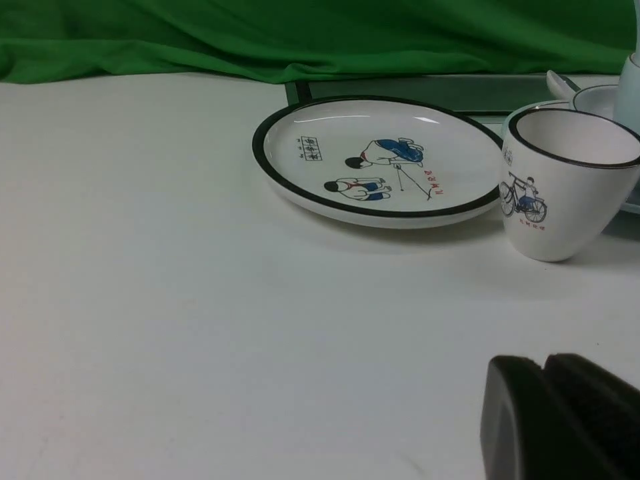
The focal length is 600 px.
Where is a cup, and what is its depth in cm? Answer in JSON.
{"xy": [552, 209], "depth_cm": 33.4}
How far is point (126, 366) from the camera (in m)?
0.286
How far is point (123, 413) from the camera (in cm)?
26.5
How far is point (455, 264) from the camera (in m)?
0.365
